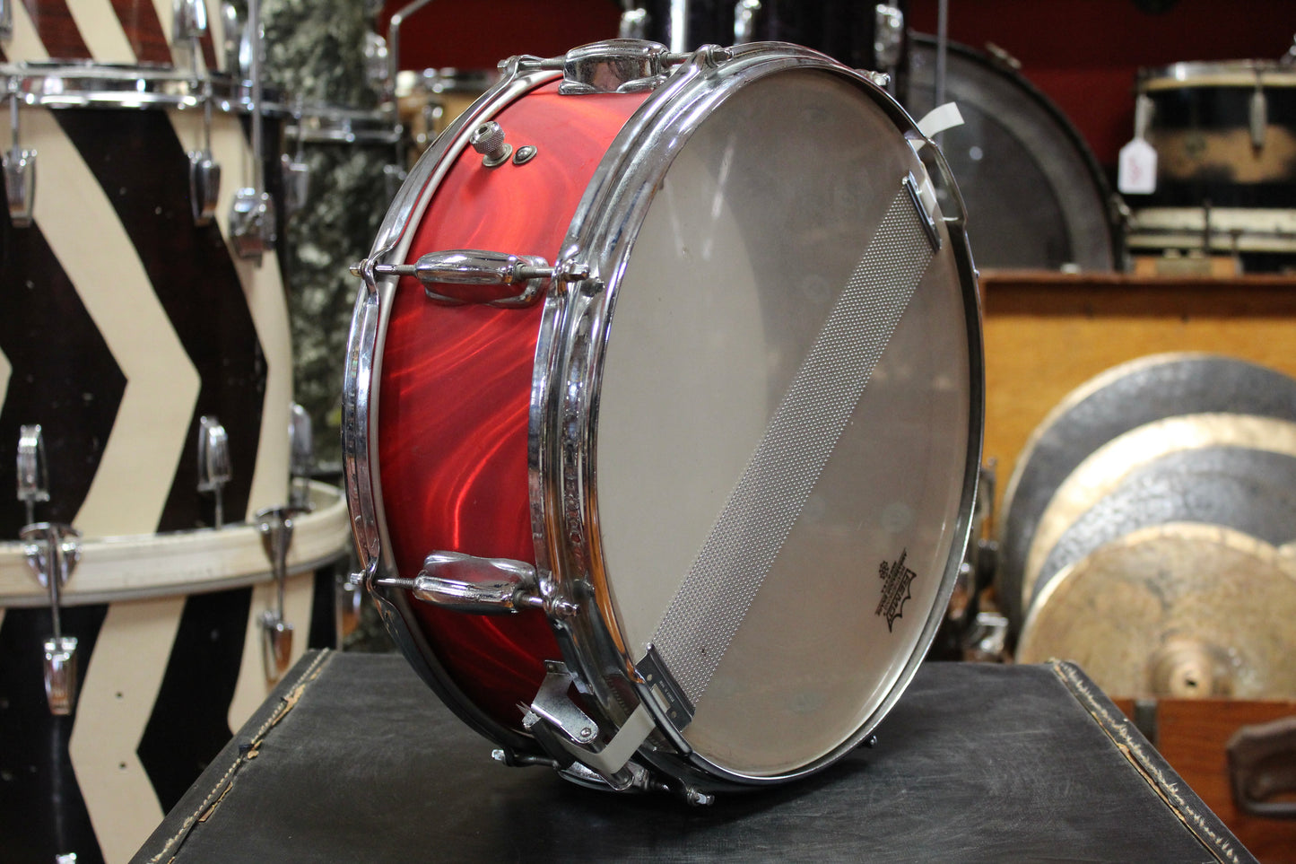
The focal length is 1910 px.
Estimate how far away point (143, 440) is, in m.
1.286
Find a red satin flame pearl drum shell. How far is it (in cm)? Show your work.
Pixel: (481, 383)
Edges: (465, 694), (517, 102)
Size in the image = √((517 - 465)² + (694 - 102)²) = 594 px
Real size ≈ 30.2 cm
Depth = focal length · real size / size in the image = 1910 · 30.2 / 594 = 97.1 cm
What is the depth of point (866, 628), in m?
1.107
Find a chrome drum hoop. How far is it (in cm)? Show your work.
Pixel: (586, 354)
Edges: (638, 759), (716, 54)
Size in the image = √((716 - 638)² + (759 - 54)²) = 709 px
Real size ≈ 34.3 cm
Depth = focal length · real size / size in the image = 1910 · 34.3 / 709 = 92.4 cm
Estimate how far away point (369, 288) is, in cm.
98.2
